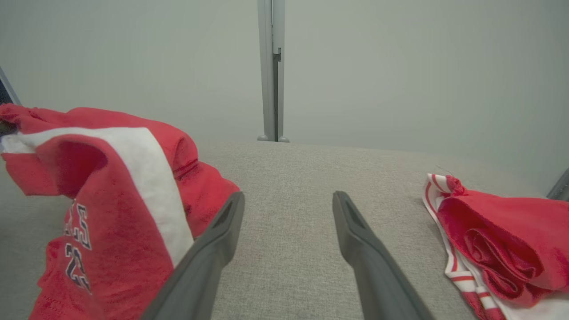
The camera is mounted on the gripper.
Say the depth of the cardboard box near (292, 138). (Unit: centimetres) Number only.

not visible

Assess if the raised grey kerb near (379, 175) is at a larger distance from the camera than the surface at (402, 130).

no raised grey kerb in this image

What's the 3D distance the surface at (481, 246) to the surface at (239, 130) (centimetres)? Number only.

68.8

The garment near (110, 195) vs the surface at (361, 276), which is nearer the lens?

surface at (361, 276)

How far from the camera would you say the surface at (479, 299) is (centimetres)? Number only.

15.5

